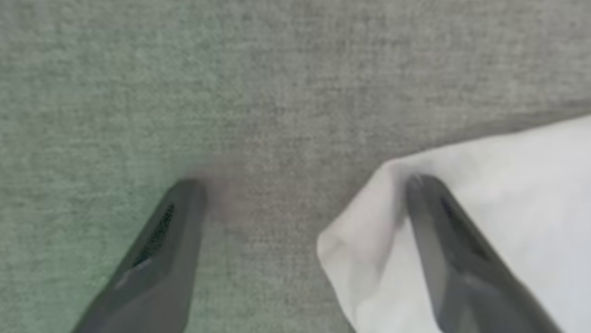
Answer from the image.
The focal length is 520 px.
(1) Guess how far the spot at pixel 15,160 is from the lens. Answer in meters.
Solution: 0.101 meters
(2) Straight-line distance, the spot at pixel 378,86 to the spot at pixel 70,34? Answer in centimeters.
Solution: 5.9 centimeters
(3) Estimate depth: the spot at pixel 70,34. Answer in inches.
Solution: 3.7 inches
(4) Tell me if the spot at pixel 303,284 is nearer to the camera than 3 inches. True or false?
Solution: False
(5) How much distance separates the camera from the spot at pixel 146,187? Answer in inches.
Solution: 4.1 inches
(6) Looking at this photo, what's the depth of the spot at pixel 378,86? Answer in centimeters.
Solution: 10.1 centimeters
